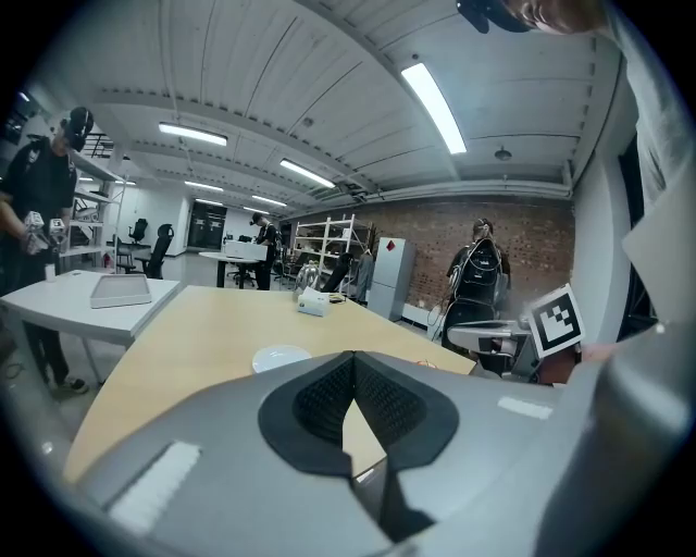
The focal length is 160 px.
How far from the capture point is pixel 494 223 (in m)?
2.084

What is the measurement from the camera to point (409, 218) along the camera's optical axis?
3164 mm

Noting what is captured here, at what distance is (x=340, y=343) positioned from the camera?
0.537 m

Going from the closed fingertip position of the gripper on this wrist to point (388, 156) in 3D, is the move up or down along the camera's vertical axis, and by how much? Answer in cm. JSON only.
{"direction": "up", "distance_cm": 203.5}

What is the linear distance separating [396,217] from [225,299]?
134.61 inches

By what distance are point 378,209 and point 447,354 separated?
143.89 inches

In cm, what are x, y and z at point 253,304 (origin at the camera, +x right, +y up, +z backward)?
(-45.3, -14.5, -70.4)

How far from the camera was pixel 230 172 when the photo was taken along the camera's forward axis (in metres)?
3.346

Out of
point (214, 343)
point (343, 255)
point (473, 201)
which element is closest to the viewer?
point (214, 343)

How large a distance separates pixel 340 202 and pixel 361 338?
4.479 meters

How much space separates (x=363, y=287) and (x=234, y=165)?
4060 mm

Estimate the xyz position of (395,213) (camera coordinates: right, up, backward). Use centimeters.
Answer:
(98.6, 130.2, -339.0)

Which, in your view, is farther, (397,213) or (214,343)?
(397,213)

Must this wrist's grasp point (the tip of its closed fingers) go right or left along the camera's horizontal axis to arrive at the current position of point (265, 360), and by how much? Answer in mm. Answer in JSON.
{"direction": "left", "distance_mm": 217}

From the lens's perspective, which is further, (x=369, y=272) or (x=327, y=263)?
(x=327, y=263)

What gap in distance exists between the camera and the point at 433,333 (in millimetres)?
2594

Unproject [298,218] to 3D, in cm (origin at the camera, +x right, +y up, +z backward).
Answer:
(-174.8, 188.4, -528.4)

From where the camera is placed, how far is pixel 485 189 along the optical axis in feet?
6.352

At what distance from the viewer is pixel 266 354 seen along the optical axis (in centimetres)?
37.8

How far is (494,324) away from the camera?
0.219 meters

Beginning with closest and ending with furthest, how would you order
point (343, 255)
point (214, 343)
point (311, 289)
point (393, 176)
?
point (214, 343) < point (311, 289) < point (343, 255) < point (393, 176)

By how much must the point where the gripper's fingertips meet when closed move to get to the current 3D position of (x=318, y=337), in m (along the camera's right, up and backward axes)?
(-0.119, -0.171, -0.433)

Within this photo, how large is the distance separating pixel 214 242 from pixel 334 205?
12.929 ft

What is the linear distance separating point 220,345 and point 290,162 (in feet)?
9.984

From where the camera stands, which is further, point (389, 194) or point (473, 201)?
point (389, 194)

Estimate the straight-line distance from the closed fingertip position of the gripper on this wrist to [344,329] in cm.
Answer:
57.6

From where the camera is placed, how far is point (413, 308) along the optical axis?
2.940 m
